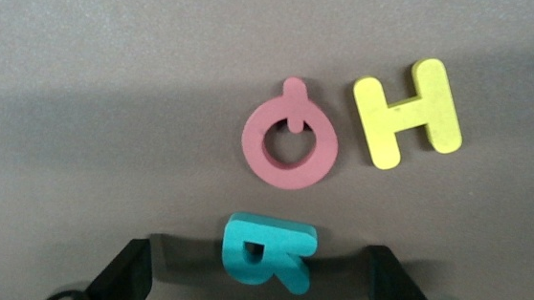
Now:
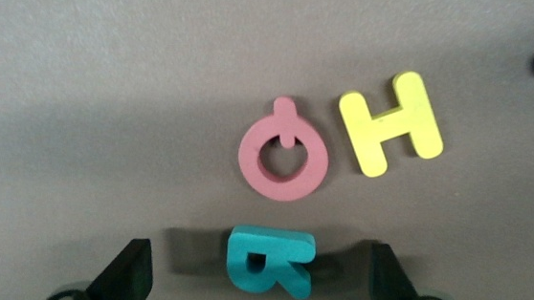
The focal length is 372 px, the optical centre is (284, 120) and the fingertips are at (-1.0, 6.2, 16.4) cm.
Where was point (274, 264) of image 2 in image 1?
[272, 255]
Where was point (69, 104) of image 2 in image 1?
[65, 91]
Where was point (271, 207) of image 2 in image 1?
[273, 196]
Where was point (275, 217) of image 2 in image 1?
[276, 206]
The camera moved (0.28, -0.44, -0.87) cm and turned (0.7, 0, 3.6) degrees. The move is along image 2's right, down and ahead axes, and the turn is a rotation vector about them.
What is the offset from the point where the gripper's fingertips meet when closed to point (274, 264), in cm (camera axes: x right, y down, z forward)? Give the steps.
Same point in image 1: (272, 255)
Lens distortion: small
Without the rotation = (272, 255) rotated by (-0.7, 0, -3.6) degrees = (281, 261)
Disparity in x = 281 - 274 = 7 px, too small to triangulate
Depth ≈ 14.1 cm
Right of the camera = (x - centre x) × depth / focal length = (274 - 284) × 14.1 / 372 = -0.4 cm
Down from the camera = (y - centre y) × depth / focal length = (264 - 120) × 14.1 / 372 = 5.5 cm
From the fingertips = (right, down, depth) - fingertips = (-0.4, 5.5, 14.1) - (-1.0, 6.2, 16.4) = (0.6, -0.7, -2.3) cm
Between the fingers? yes
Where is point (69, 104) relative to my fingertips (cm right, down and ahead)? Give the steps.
Same point in image 1: (65, 91)
Lens distortion: small
Without the rotation = (65, 91) rotated by (-0.7, 0, -3.6) degrees = (64, 109)
Disparity in x = 64 - 69 = -5 px, too small to triangulate
Depth ≈ 14.4 cm
Right of the camera = (x - centre x) × depth / focal length = (69 - 284) × 14.4 / 372 = -8.3 cm
Down from the camera = (y - centre y) × depth / focal length = (104 - 120) × 14.4 / 372 = -0.6 cm
From the fingertips = (right, down, depth) - fingertips = (-8.3, -0.6, 14.4) - (-1.0, 6.2, 16.4) = (-7.3, -6.8, -2.0) cm
Between the fingers? no
